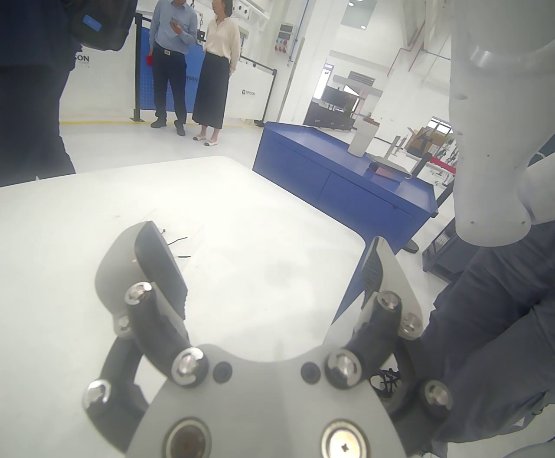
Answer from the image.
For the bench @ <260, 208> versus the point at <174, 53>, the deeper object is the point at <174, 53>.
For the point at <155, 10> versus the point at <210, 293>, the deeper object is the point at <155, 10>.
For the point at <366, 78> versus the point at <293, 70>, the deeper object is the point at <366, 78>.
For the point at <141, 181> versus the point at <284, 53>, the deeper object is the point at <284, 53>.
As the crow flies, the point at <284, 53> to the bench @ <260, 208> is 480 cm.
